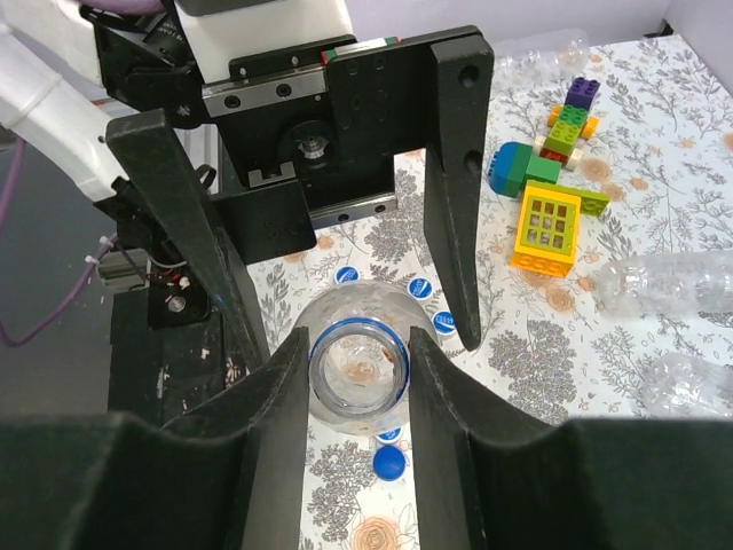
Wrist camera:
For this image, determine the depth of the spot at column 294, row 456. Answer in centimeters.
10.2 centimeters.
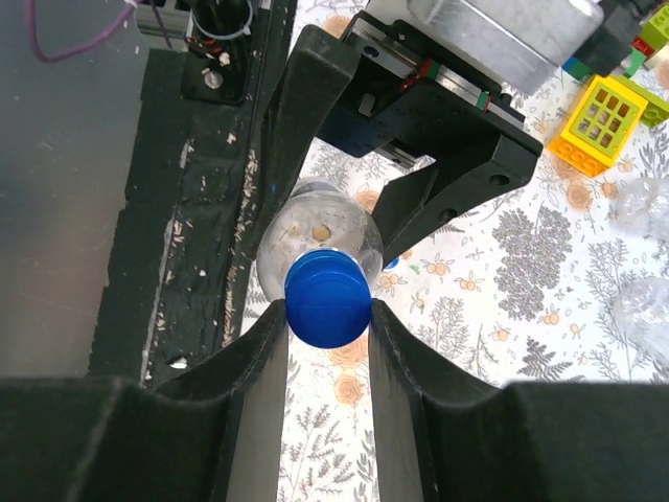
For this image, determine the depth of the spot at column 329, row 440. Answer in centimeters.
40.0 centimeters.
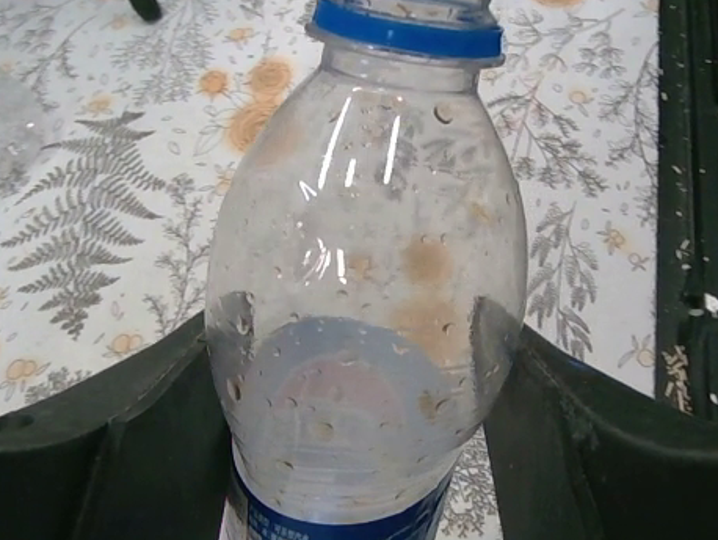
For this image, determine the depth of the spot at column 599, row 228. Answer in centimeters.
32.2 centimeters.
